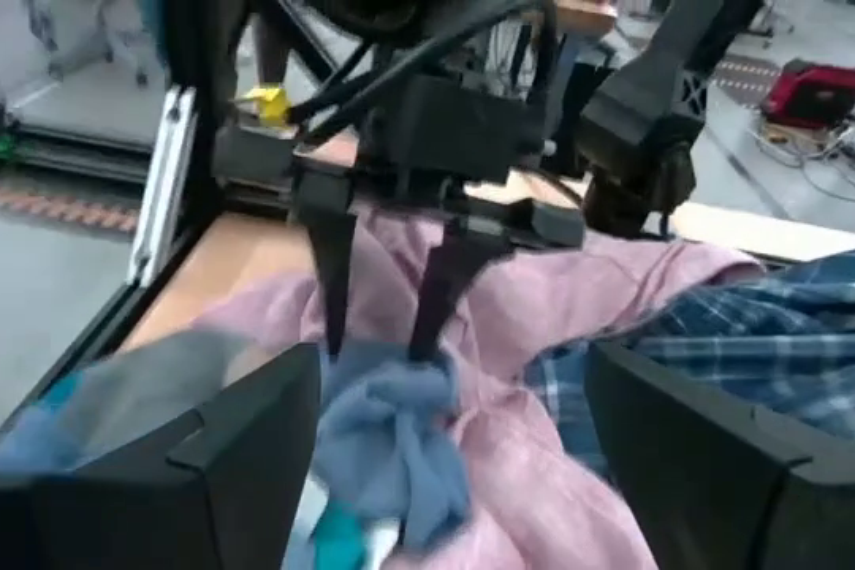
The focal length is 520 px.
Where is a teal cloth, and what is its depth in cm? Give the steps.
Position in the image: (336, 529)
Endpoints: (314, 535), (363, 535)
Apparent size = 363 - 314 = 49 px
Actual size ≈ 1.9 cm
Depth = focal length * actual size / apparent size = 520 * 1.9 / 49 = 20.2 cm
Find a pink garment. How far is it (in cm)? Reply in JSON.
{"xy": [551, 523], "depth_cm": 21.6}
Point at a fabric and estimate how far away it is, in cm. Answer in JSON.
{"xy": [390, 467], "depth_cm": 22.4}
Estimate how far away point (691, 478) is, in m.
0.073
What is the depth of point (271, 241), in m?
0.436
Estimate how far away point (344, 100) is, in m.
0.215
